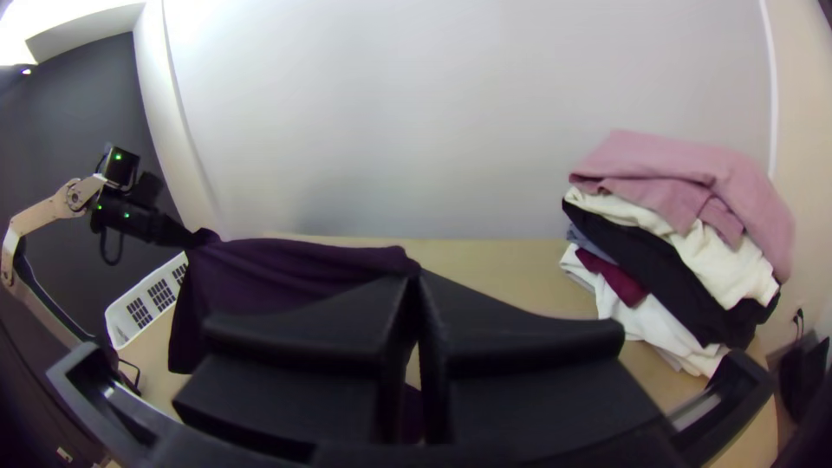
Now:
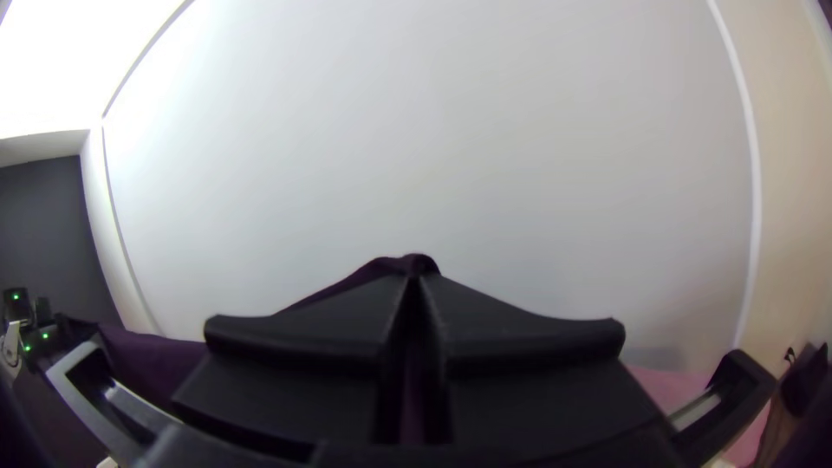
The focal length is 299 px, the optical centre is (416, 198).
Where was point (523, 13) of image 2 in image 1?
out of view
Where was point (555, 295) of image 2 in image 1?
[556, 72]
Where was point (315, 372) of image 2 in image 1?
on the gripper
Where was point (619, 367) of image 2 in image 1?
on the gripper
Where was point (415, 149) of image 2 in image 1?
out of view
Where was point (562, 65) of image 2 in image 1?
out of view
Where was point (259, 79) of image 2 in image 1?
out of view
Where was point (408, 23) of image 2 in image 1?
out of view
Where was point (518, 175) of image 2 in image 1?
out of view
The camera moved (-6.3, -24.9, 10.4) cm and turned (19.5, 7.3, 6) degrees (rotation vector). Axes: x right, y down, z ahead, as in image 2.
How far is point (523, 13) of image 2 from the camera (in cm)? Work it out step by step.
Match in image 1: out of view, so can't triangulate
Depth by eye ≈ 39.4 cm
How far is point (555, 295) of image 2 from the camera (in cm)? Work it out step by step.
Match in image 1: (556, 72)
Lens distortion: too large to triangulate
Depth by eye ≈ 45.8 cm
